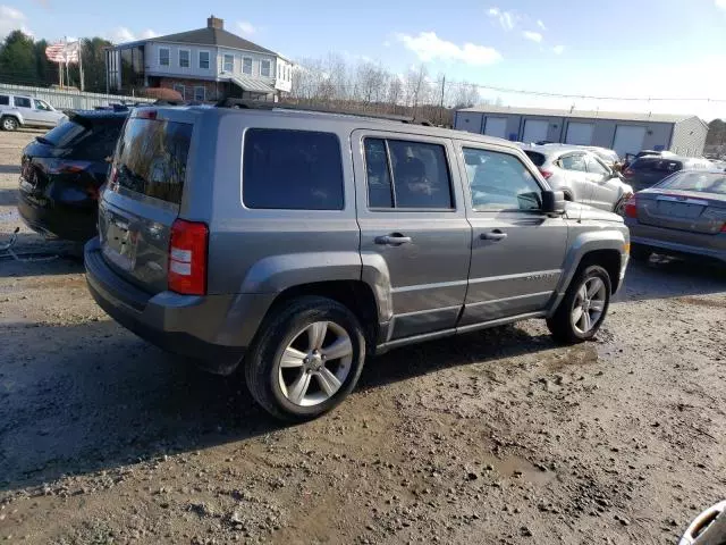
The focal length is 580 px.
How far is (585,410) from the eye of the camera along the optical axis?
4.20m

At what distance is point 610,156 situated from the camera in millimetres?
20953

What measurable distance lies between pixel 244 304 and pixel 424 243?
1.34m

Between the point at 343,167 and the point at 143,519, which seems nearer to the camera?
the point at 143,519

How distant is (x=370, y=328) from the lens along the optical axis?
155 inches

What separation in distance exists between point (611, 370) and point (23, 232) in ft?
25.5

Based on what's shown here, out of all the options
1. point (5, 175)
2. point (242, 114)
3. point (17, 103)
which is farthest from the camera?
point (17, 103)

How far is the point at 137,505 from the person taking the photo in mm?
2838

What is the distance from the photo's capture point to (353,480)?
317 cm

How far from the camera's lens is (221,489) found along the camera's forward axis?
301cm

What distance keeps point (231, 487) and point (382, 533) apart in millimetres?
824

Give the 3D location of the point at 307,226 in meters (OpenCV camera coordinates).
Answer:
(-0.32, -0.27, 3.41)

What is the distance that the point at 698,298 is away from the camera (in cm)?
766

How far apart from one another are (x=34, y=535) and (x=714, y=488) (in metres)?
3.55

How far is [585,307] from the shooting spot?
18.0 feet

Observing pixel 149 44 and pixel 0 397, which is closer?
pixel 0 397

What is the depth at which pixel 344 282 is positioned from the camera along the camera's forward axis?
3705mm

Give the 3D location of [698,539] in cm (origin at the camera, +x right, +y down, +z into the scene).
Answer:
(138, 110, 240)

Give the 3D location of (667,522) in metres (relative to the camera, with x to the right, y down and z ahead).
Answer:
(1.58, 1.29, 3.01)

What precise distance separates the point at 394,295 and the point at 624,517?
1.81m

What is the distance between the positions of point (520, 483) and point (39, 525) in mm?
2432

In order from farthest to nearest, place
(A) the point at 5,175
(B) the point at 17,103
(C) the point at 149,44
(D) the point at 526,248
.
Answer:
(C) the point at 149,44 → (B) the point at 17,103 → (A) the point at 5,175 → (D) the point at 526,248

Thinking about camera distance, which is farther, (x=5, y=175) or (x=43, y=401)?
(x=5, y=175)
